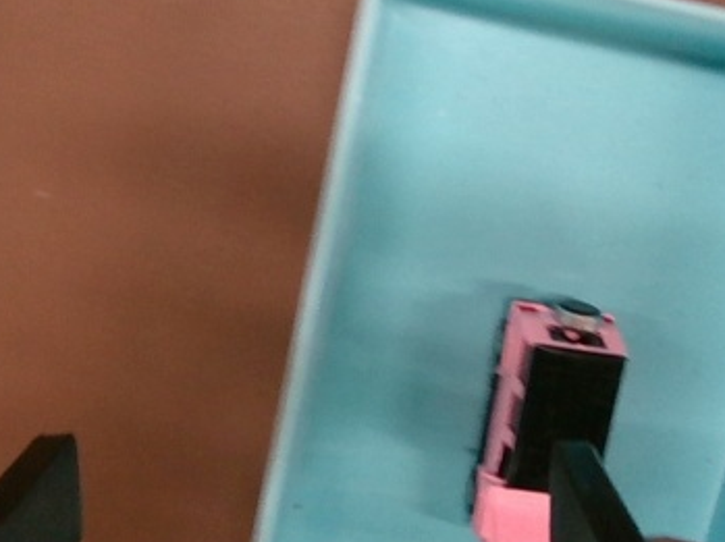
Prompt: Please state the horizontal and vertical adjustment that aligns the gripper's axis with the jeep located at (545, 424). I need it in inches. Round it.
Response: To center the jeep located at (545, 424) on the tool axis, the gripper moves 3 inches right and 3 inches down.

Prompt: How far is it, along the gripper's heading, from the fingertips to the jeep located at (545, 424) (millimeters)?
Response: Close to 177 millimeters.

